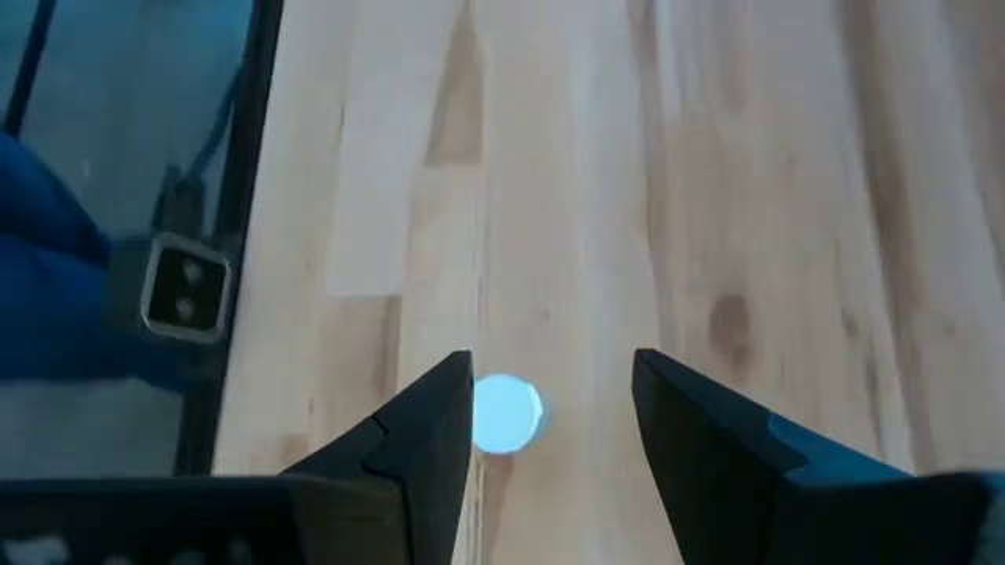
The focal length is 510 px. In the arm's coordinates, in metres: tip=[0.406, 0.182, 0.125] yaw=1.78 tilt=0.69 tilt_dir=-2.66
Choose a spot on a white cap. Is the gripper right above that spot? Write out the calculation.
White cap: at (506, 415)
Where the gripper would land: (596, 407)
Offset right in the image ≈ -0.027 m
Offset up in the image ≈ -0.007 m
Image right, in the arm's axes = (cos(yaw), sin(yaw)) = (cos(1.78), sin(1.78)) = (-0.208, 0.978)
Image up, in the arm's axes = (-sin(yaw), cos(yaw)) = (-0.978, -0.208)
Move = offset right * image right + offset up * image up = -0.027 * (-0.208, 0.978) + (-0.007) * (-0.978, -0.208) = (0.012, -0.025) m
New position = tip + move = (0.406, 0.182) + (0.012, -0.025) = (0.418, 0.157) m
Length of the move = sqrt(0.012^2 + (-0.025)^2) = 0.028 m
Lined up (within 0.02 m)? 0.028 >= 0.02, so no
